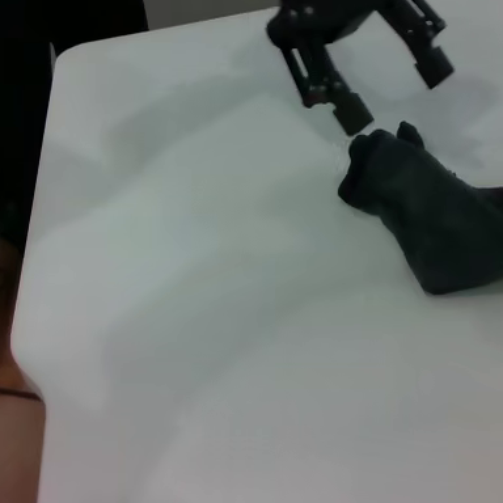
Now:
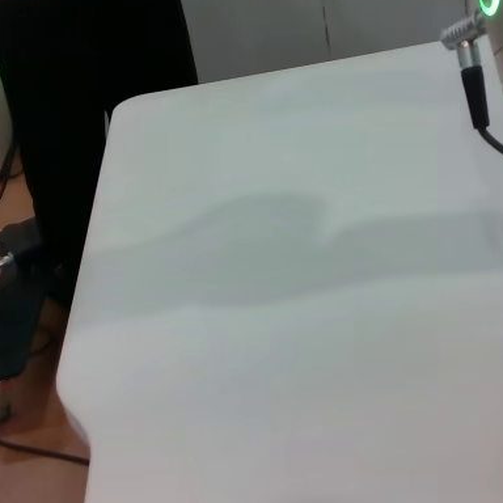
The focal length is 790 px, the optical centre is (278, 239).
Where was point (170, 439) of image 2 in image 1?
[126, 397]
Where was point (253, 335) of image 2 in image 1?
[203, 294]
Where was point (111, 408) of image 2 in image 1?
[68, 368]
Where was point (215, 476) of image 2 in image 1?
[169, 431]
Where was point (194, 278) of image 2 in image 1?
[145, 237]
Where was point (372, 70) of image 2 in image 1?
hidden
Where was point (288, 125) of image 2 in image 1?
[236, 77]
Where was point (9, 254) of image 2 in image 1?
out of view
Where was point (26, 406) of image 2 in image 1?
out of view
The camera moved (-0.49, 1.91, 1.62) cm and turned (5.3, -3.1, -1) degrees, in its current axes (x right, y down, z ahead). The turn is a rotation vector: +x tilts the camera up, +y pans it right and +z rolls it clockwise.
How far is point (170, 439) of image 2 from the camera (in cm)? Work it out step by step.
Same point in image 1: (126, 397)
Lens distortion: small
Without the rotation = (126, 397) rotated by (-5.3, 3.1, 1) degrees = (164, 470)
Parallax in y = 470 - 439 = 31 px
Pixels from centre = 470 - 239 = 231 px
Depth = (focal length · move down - pixels from centre · move ahead) / parallax = (790 · 1.91 - 231 · 1.62) / 31 = (1508.9 - 374.22) / 31 = 1134.68 / 31 = 36.6 cm
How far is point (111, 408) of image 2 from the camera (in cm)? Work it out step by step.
Same point in image 1: (68, 368)
Lens distortion: small
Without the rotation = (68, 368) rotated by (-5.3, 3.1, 1) degrees = (107, 439)
Parallax in y = 439 - 408 = 31 px
Pixels from centre = 439 - 239 = 200 px
Depth = (focal length · move down - pixels from centre · move ahead) / parallax = (790 · 1.91 - 200 · 1.62) / 31 = (1508.9 - 324) / 31 = 1184.9 / 31 = 38.2 cm
